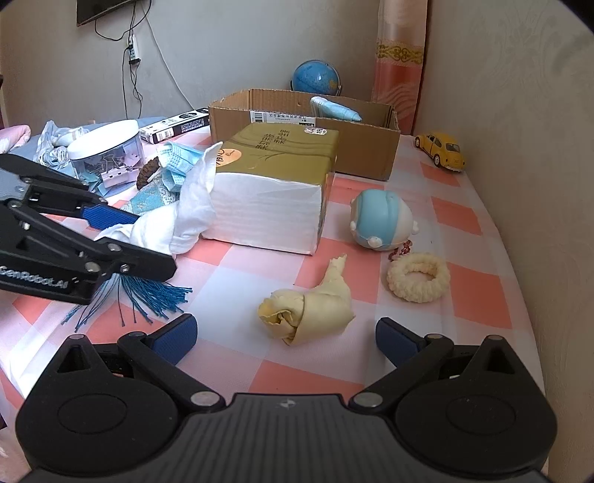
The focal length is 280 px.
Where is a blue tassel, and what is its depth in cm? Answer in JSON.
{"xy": [148, 293], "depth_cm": 16.4}
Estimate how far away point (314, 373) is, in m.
0.132
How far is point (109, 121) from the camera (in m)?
1.439
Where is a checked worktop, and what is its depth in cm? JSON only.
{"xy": [456, 219], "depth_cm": 24.4}
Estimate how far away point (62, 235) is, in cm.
9.4
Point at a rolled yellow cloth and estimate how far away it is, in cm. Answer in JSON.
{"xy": [307, 312], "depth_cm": 12.9}
